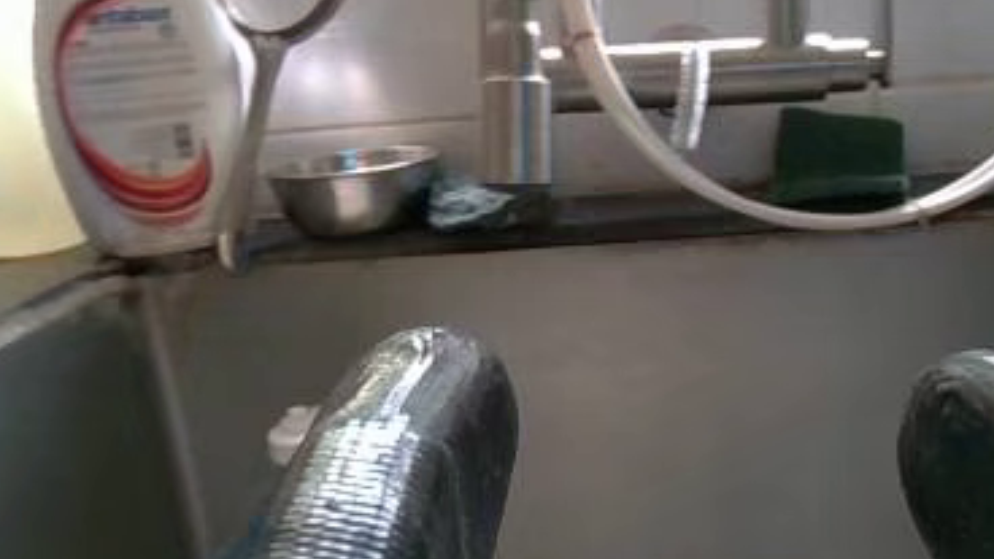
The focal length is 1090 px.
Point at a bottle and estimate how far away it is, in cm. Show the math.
Pixel: (136, 44)
Edge pixels: (37, 52), (230, 33)
Apparent size = sqrt((230 - 37)**2 + (52 - 33)**2) = 194 px
Physical size ~ 8.6 cm
Distance = focal length * physical size / apparent size = 1090 * 8.6 / 194 = 48.3 cm
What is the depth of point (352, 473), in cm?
6.9
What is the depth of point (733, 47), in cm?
50.0
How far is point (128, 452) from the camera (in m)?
0.507
